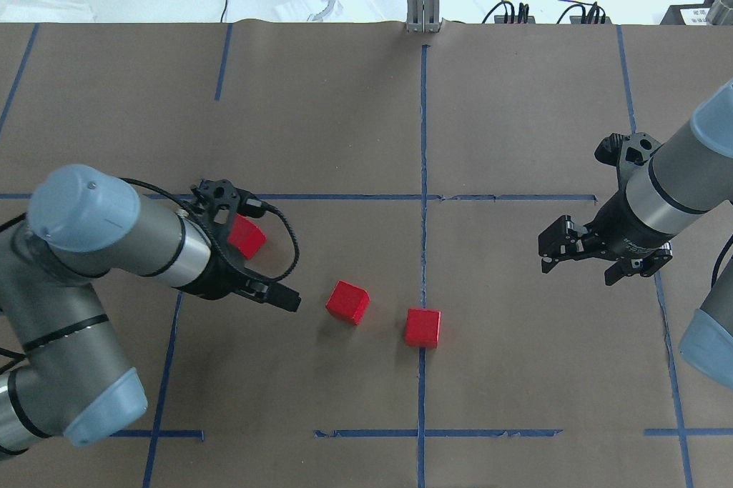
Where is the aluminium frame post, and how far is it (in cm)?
(421, 16), 99.2 cm
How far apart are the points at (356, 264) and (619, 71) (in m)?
0.650
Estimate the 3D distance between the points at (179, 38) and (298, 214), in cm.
48.7
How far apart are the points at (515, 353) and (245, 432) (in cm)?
43.2
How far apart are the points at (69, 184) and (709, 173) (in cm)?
54.5
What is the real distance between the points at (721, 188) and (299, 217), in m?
0.661
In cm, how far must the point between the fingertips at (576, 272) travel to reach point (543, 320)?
17.3
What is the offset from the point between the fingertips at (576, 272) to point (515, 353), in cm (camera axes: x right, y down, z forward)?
-5.9, 13.3, 13.0
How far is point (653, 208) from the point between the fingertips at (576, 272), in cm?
19.9
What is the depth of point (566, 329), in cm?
81.7
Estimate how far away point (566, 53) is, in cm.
101.6
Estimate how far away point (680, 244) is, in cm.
86.5
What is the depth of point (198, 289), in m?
0.568
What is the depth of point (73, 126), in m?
0.941
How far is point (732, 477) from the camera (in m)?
0.737
